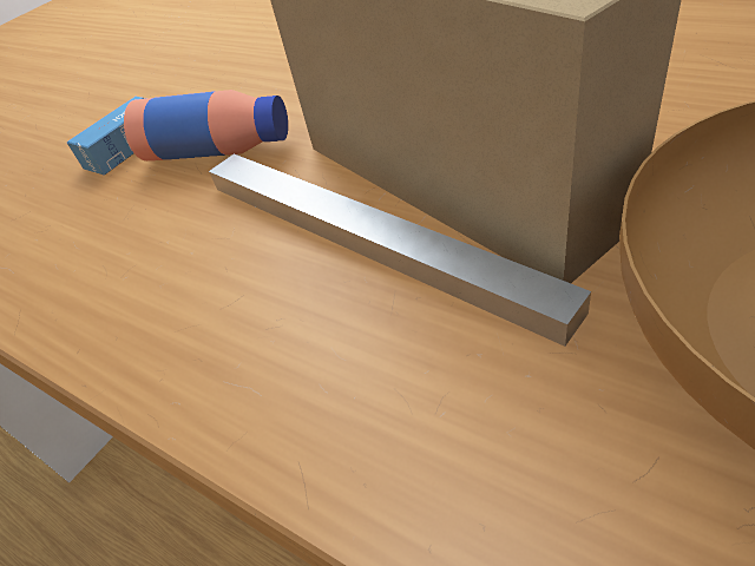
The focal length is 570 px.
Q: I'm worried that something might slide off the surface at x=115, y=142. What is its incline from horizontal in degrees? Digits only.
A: 90
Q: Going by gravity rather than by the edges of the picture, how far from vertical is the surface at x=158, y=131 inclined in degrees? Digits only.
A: 25
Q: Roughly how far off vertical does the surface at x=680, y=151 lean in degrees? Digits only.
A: 6
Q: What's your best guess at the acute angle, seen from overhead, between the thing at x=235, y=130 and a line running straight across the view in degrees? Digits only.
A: 7
